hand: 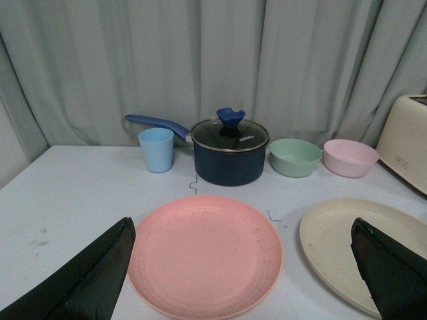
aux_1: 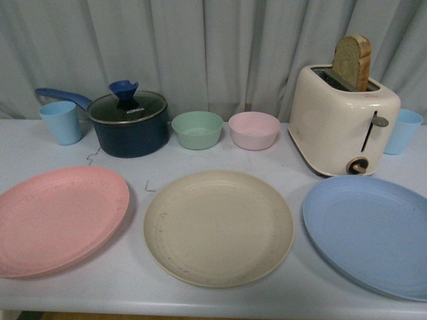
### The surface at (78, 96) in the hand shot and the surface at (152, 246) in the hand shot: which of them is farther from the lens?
surface at (78, 96) in the hand shot

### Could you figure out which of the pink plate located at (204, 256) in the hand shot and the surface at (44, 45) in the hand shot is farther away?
surface at (44, 45) in the hand shot

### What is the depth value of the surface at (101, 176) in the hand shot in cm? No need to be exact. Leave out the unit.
59

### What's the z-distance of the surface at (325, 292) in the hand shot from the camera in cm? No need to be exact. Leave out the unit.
36

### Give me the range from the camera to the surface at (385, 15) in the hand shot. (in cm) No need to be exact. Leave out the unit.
52

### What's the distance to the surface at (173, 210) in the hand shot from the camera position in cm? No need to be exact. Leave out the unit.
47

